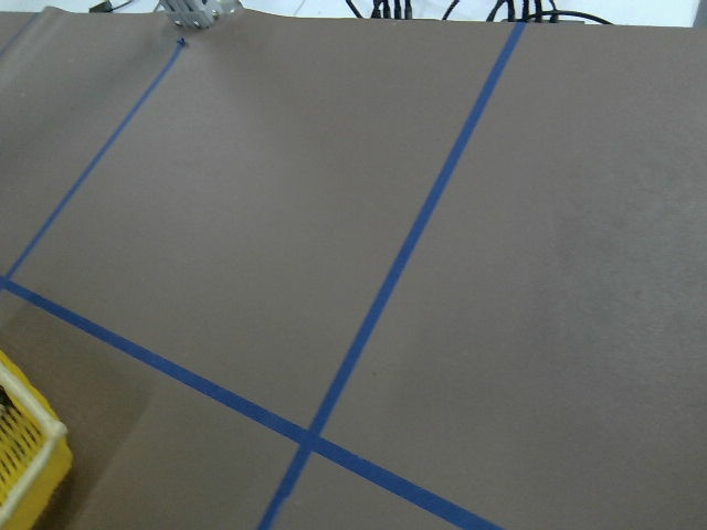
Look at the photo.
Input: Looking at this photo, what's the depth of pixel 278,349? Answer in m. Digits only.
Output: 0.384
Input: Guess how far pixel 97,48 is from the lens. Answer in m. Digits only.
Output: 0.703
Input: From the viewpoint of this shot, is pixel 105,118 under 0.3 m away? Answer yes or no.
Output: no
